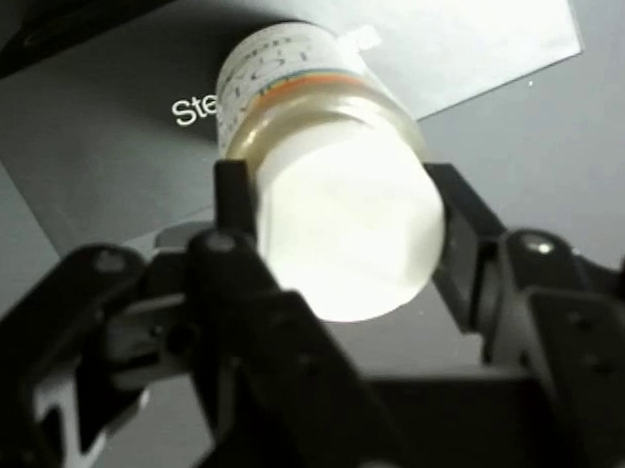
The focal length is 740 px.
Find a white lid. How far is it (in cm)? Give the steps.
Pixel: (347, 195)
Edges: (296, 133), (399, 305)
Size in the image = sqrt((399 - 296)^2 + (305 - 133)^2) = 200 px
Actual size ≈ 4.1 cm
Distance = focal length * actual size / size in the image = 740 * 4.1 / 200 = 15.2 cm
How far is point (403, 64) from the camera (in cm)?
25.4
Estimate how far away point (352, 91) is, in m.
0.174
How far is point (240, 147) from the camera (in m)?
0.171
